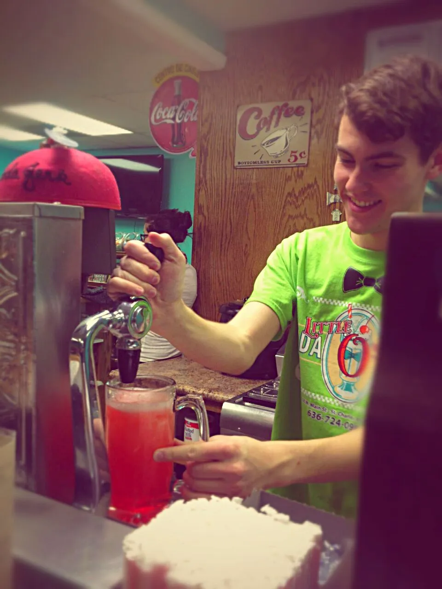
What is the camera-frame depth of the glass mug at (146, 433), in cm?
60.9
